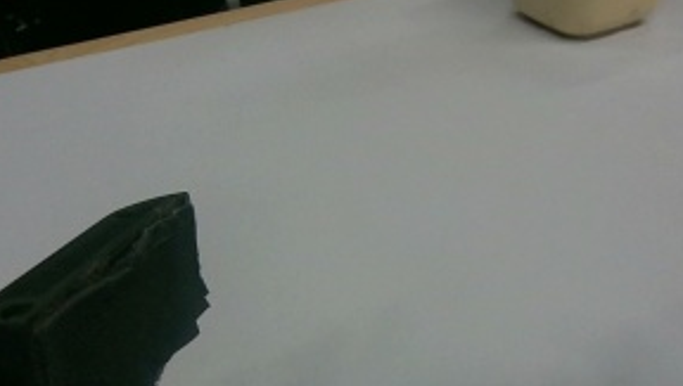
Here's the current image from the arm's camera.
Comparing how far point (148, 375) and point (575, 327) are from the camera, the nearer is point (148, 375).
Comparing how far point (572, 237) and point (409, 202) are from the camera, the nearer is point (572, 237).
Comparing how far point (447, 136) and point (84, 27) are from the camera, the nearer is point (447, 136).
Measured in 3D, the distance from point (575, 327) to point (84, 27) is one hundred eighty-five centimetres.
